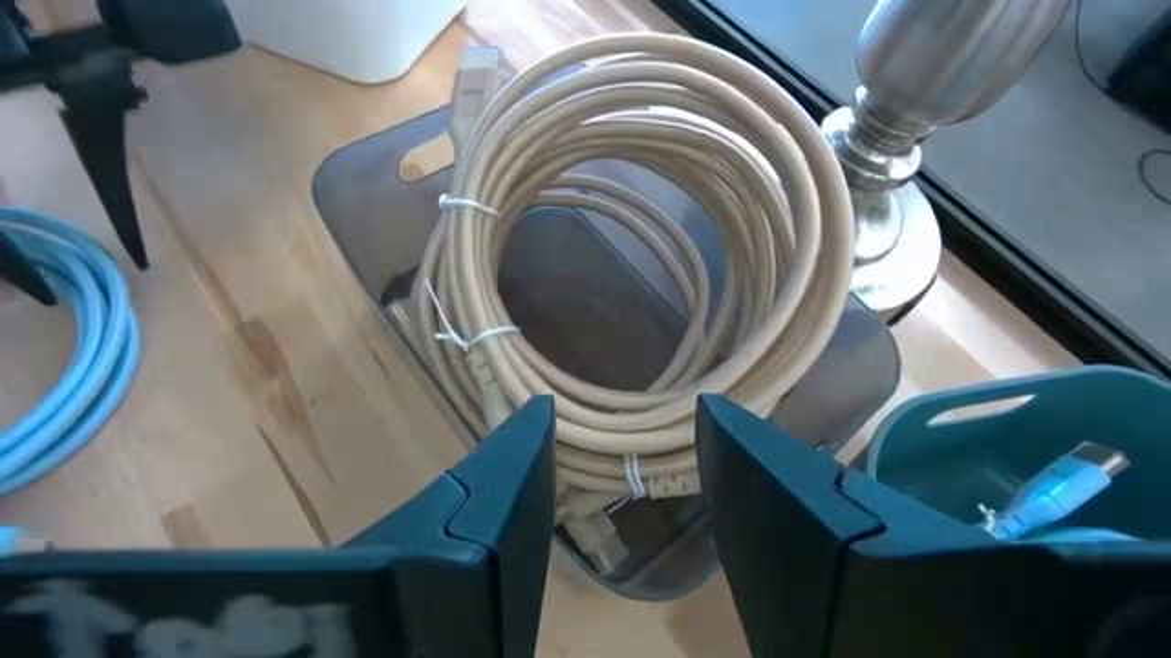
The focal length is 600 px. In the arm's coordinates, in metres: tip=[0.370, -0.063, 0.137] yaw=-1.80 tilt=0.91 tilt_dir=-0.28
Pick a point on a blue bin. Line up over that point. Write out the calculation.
Blue bin: pixel (957, 463)
Where the gripper would land: (581, 569)
Gap right in the picture ≈ 0.167 m
Gap up in the picture ≈ 0.045 m
Picture right, in the arm's axes = (cos(yaw), sin(yaw)) = (cos(-1.80), sin(-1.80)) = (-0.227, -0.974)
Picture up, in the arm's axes = (-sin(yaw), cos(yaw)) = (0.974, -0.227)
Move = gap right × picture right + gap up × picture up = 0.167 × (-0.227, -0.974) + 0.045 × (0.974, -0.227) = (0.006, -0.173) m
Goal = tip + move = (0.370, -0.063) + (0.006, -0.173) = (0.376, -0.236) m
Distance to move = √(0.006² + (-0.173)²) = 0.173 m
Lined up to begin with (within 0.02 m)? 0.173 ≥ 0.02, so no
